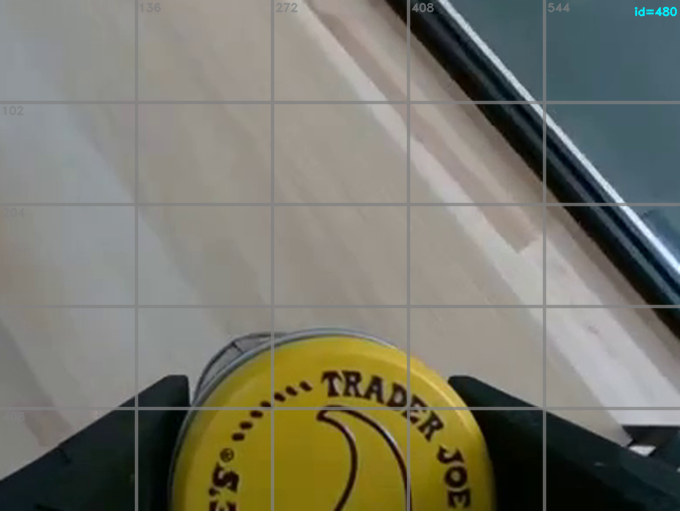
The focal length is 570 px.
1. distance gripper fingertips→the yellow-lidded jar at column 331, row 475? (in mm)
30
